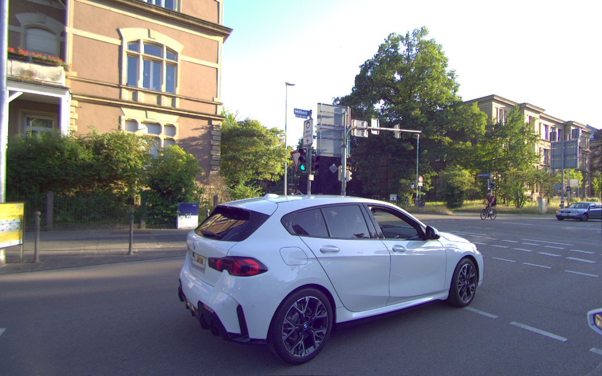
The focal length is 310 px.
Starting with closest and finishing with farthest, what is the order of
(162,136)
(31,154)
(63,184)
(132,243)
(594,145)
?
1. (132,243)
2. (31,154)
3. (63,184)
4. (162,136)
5. (594,145)

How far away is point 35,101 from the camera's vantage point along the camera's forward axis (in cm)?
1496

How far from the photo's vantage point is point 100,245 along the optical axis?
827 centimetres

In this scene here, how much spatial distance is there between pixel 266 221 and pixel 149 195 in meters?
11.2

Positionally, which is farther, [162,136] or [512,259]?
[162,136]

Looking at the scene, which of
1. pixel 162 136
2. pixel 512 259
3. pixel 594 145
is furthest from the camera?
pixel 594 145

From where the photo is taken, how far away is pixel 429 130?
4203 centimetres

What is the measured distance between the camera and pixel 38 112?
15.2m

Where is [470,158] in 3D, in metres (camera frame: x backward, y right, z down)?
(-40.85, 22.10, -4.11)

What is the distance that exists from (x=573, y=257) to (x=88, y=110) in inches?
764

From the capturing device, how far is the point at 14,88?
13135 mm

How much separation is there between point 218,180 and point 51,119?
8.70 meters

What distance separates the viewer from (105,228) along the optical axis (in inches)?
436

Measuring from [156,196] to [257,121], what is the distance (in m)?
8.29

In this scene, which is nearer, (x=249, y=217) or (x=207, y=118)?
(x=249, y=217)

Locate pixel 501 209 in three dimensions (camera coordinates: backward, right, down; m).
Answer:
(-31.65, 20.35, 1.87)

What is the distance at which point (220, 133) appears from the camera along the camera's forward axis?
2066 centimetres

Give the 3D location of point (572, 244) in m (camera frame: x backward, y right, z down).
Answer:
(-9.56, 8.32, 1.62)

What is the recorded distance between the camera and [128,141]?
13.0m

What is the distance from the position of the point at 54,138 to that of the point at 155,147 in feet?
12.6

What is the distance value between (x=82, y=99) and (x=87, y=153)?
184 inches

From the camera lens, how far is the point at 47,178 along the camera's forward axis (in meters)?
11.5

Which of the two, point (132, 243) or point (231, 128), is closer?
point (132, 243)
